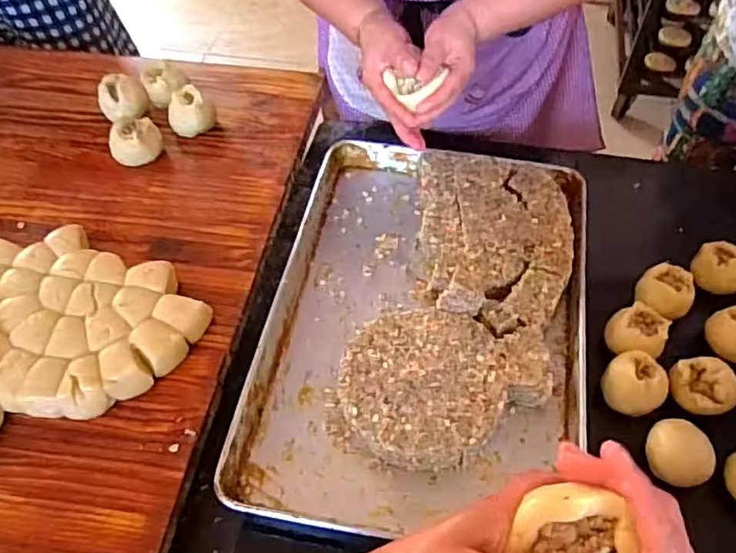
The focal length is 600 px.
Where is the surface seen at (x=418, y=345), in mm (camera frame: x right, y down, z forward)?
(64, 89, 739)

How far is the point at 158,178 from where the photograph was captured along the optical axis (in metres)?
0.954

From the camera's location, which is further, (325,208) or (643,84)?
(643,84)

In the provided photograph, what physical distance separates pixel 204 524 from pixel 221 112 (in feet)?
2.191

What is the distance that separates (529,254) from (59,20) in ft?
3.557

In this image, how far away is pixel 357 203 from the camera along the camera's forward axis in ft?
3.141

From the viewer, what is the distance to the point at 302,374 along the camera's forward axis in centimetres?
78.0

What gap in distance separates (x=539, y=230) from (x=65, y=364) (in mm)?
637

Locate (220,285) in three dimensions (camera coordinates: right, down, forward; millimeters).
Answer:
(-198, 16, 820)

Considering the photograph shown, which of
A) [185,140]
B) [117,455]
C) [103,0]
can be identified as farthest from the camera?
[103,0]

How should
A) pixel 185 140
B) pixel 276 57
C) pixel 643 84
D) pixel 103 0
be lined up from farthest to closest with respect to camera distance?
1. pixel 276 57
2. pixel 643 84
3. pixel 103 0
4. pixel 185 140

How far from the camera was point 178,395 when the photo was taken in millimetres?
741

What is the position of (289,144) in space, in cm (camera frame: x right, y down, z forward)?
(-12.4, -20.7, 98.9)

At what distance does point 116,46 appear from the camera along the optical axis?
1396 mm

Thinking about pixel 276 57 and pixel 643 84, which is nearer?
pixel 643 84

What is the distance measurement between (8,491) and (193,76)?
72.9cm

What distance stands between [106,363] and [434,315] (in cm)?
40.0

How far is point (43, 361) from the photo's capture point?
2.362ft

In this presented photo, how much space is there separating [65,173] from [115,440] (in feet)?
1.630

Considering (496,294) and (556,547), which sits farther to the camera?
(496,294)

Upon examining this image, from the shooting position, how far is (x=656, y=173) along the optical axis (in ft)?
4.034

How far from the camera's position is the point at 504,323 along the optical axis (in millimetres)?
762

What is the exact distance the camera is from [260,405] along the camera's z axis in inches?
29.28
